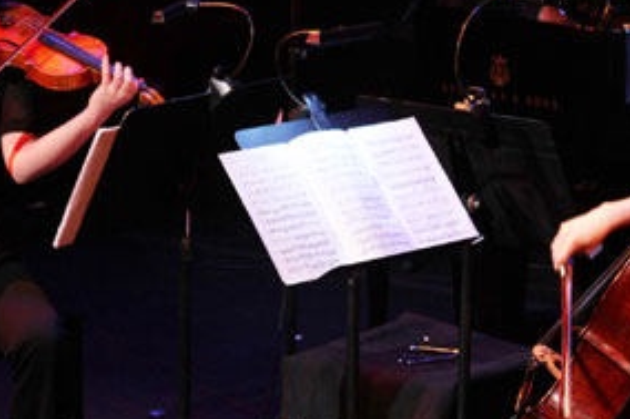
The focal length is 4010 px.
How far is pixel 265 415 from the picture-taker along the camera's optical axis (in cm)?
1106

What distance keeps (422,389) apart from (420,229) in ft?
4.43

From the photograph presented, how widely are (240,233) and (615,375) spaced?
7.97 metres

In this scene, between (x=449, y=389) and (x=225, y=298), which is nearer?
(x=449, y=389)

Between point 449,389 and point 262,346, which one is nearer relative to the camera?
point 449,389

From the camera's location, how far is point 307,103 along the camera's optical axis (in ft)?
27.9

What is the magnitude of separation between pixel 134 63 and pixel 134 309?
636 cm

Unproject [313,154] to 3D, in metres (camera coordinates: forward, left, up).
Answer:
(7.73, 0.00, 0.11)

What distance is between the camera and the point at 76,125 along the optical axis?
8955 millimetres

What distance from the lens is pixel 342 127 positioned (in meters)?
8.41

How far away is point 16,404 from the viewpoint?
357 inches

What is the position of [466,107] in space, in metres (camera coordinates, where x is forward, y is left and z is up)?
(8.83, -0.33, 0.22)

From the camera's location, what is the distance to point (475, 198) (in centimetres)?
876

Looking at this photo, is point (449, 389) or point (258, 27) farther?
point (258, 27)

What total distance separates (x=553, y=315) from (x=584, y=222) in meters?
3.43

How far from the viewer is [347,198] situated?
25.2ft

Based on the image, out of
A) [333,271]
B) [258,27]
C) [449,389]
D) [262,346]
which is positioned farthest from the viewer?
[258,27]

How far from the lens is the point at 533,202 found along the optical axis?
8732 millimetres

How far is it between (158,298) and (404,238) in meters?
5.86

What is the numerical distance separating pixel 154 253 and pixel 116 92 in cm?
606

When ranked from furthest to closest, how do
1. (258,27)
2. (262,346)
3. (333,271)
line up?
(258,27) → (262,346) → (333,271)

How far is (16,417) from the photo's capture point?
29.6 ft

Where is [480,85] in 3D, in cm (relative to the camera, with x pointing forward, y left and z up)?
(1094, -45, 34)
